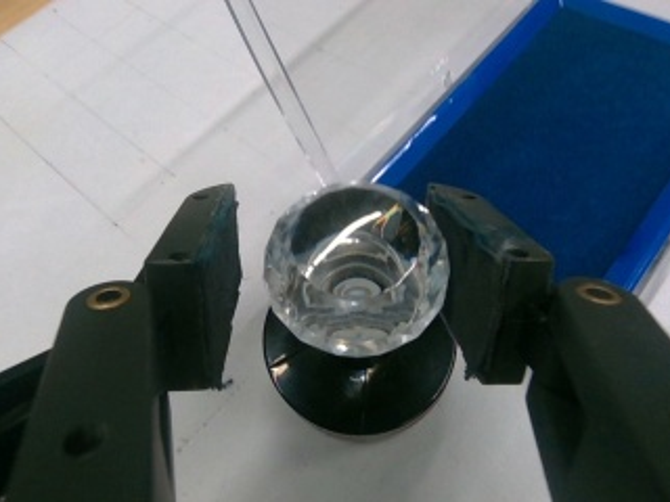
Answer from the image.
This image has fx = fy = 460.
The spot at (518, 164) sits 0.155m from the camera.
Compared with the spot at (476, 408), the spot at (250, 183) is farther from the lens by 0.044m.
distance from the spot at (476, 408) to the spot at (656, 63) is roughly 0.141m
